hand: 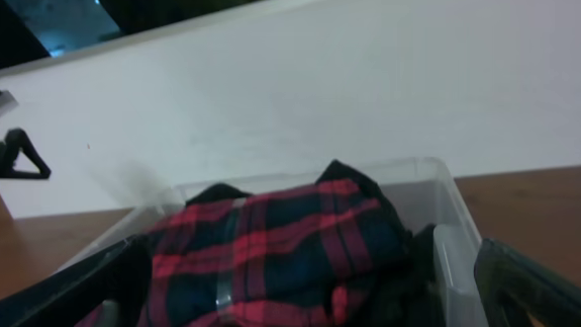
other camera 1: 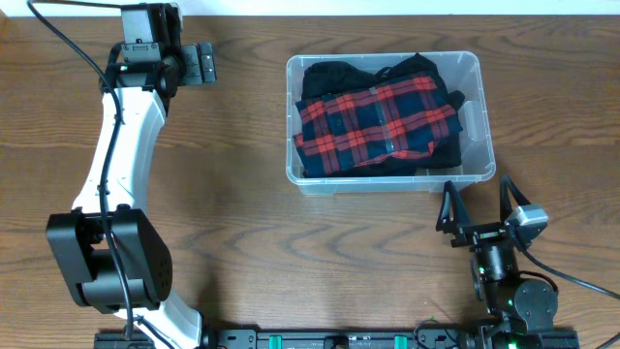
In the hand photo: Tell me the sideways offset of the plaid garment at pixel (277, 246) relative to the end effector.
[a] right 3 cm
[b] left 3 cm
b

